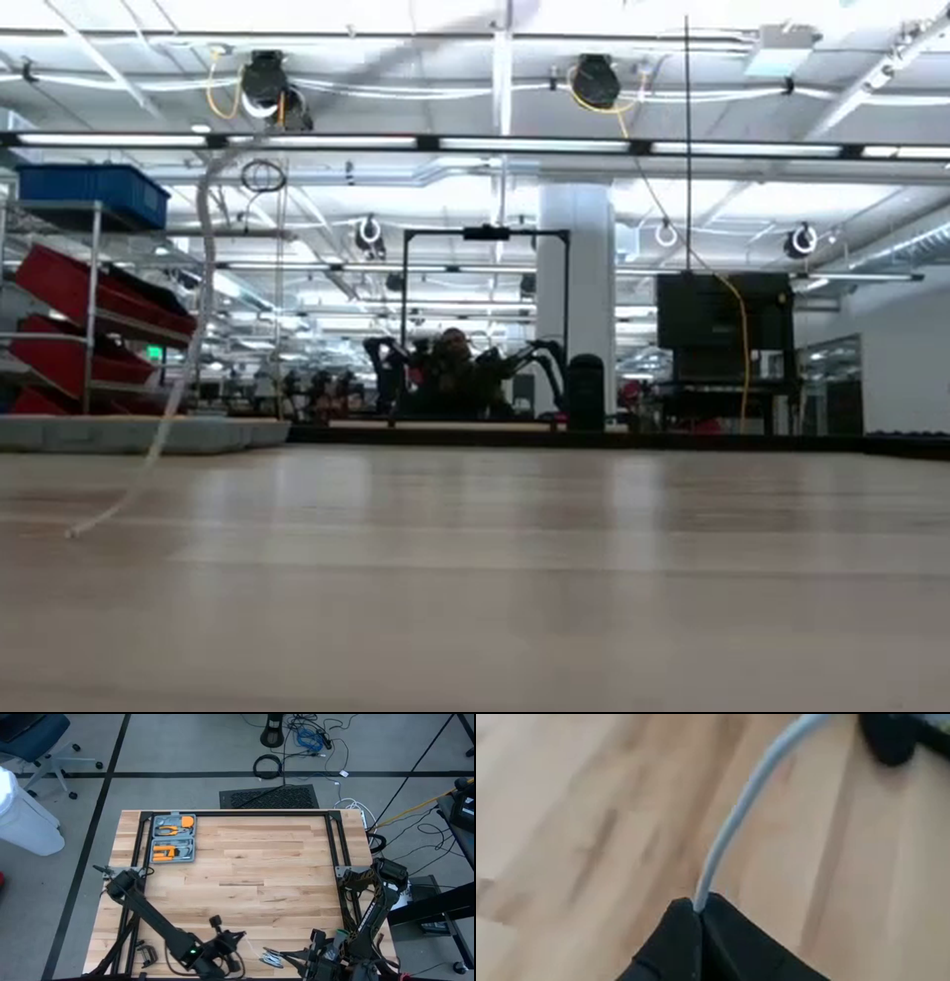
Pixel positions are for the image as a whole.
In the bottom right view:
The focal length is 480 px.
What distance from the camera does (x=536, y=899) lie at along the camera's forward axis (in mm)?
324

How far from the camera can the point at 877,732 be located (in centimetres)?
39.1

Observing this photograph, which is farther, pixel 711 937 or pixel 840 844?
pixel 840 844

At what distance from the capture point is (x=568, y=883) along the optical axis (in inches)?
13.02

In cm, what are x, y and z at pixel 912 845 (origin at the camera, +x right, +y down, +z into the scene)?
(12.7, -0.2, 32.7)

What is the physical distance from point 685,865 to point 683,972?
264mm

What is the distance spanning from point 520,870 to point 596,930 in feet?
0.294

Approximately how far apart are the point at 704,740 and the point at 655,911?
0.188 meters

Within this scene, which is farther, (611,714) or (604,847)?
(611,714)

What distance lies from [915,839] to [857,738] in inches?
4.56

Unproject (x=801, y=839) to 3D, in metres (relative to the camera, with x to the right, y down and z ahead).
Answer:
(0.059, -0.006, 0.339)

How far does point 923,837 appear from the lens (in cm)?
33.0

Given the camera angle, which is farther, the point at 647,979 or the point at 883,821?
the point at 883,821

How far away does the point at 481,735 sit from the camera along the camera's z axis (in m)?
0.482

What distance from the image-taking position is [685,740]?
434mm

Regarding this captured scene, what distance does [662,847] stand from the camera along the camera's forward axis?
0.347 m

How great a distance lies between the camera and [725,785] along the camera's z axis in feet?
1.265
